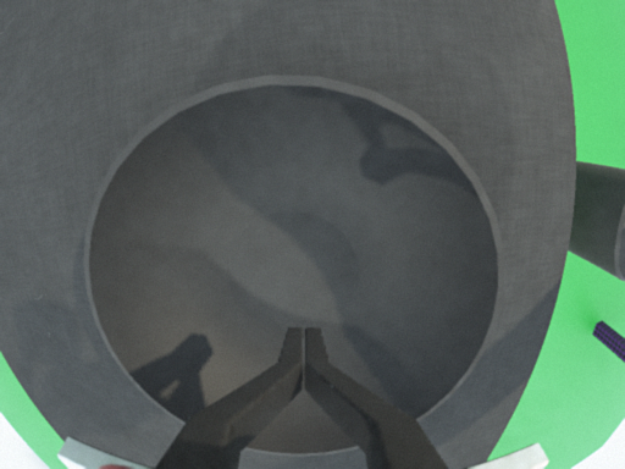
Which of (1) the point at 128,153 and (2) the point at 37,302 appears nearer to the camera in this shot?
(1) the point at 128,153

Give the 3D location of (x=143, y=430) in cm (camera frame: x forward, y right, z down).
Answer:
(19.6, -15.8, 18.4)

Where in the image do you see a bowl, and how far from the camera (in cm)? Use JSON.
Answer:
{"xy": [293, 247], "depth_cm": 13.9}

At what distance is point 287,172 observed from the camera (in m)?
0.123

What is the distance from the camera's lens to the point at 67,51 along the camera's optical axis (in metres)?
0.106

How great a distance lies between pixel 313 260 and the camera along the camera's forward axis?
0.141 metres

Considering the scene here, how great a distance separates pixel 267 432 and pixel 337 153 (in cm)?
14.3

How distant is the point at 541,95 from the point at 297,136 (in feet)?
0.477

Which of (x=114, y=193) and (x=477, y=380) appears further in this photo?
(x=477, y=380)

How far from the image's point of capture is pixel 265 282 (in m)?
0.144

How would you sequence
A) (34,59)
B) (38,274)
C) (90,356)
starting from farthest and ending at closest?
(90,356), (38,274), (34,59)

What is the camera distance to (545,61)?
0.363ft

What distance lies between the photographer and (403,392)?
12.7 cm

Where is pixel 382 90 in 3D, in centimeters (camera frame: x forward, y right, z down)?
(12.1, 3.3, -6.7)

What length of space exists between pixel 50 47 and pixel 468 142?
0.853ft

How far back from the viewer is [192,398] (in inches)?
4.93

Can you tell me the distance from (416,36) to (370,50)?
0.026 meters

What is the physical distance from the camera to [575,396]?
4.566 feet
